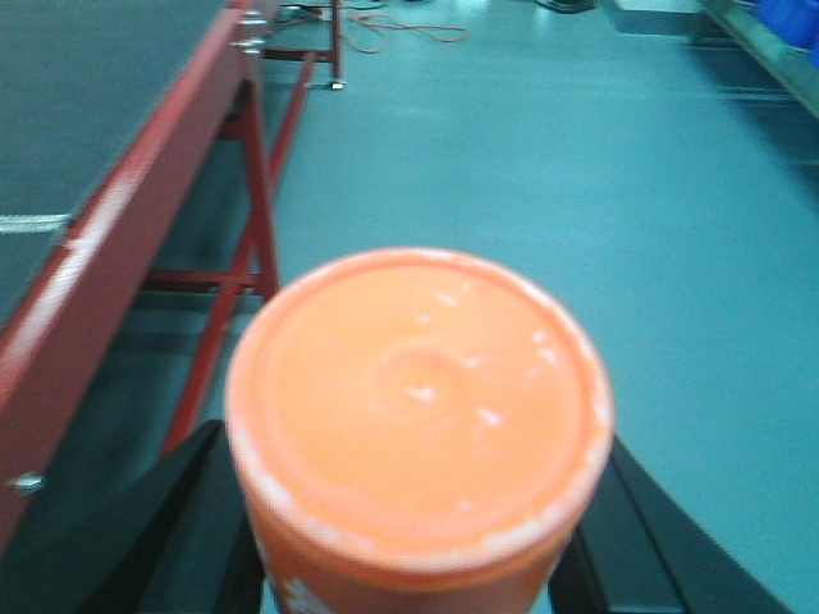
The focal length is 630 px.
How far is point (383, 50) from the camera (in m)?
2.826
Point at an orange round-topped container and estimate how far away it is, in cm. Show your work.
Pixel: (419, 409)
Opposite edges: (228, 431), (612, 431)
Size in pixels = 612 - 228 = 384 px
Actual size ~ 5.3 cm
Depth = focal length * actual size / size in pixels = 630 * 5.3 / 384 = 8.7 cm
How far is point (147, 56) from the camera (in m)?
0.898
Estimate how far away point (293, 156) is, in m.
2.125
